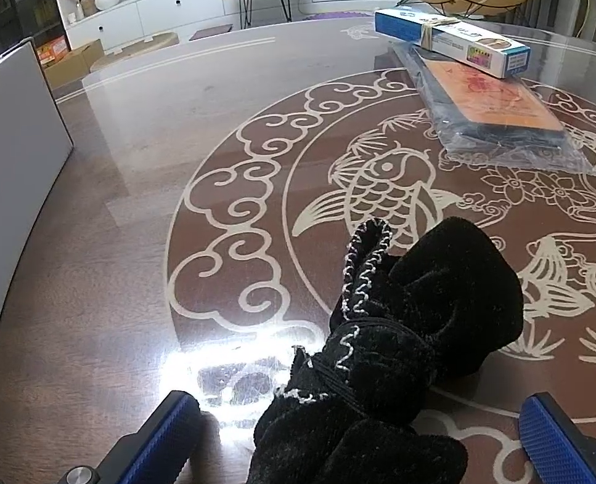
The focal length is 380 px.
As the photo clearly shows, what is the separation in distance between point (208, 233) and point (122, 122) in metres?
0.174

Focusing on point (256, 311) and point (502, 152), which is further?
point (502, 152)

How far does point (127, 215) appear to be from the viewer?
0.189m

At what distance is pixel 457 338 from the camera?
0.294 feet

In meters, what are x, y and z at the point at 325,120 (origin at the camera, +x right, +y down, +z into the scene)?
(0.015, -0.075, 0.226)

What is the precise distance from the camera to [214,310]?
0.140m

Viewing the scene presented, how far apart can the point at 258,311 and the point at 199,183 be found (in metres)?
0.090

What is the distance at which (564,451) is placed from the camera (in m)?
0.063

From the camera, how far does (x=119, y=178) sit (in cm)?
21.5

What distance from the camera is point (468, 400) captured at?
0.103 m

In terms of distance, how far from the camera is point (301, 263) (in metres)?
0.150

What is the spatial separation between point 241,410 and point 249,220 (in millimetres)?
86

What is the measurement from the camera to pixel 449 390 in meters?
0.107

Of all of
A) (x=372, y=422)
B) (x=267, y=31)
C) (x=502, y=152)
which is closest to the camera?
(x=372, y=422)

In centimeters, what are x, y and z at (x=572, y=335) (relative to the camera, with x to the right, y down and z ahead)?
(10.1, 3.3, 11.1)

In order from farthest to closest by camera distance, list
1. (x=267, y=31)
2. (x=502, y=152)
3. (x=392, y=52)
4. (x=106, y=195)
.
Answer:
1. (x=267, y=31)
2. (x=392, y=52)
3. (x=106, y=195)
4. (x=502, y=152)

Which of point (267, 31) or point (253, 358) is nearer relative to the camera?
point (253, 358)

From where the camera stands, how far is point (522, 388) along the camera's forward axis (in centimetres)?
10.2

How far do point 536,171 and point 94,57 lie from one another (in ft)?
9.458

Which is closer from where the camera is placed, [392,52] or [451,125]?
[451,125]

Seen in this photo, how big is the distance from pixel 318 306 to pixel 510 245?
0.086 m

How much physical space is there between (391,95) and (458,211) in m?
0.122

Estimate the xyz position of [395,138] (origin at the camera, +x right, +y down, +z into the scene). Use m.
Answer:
(0.053, -0.059, 0.205)
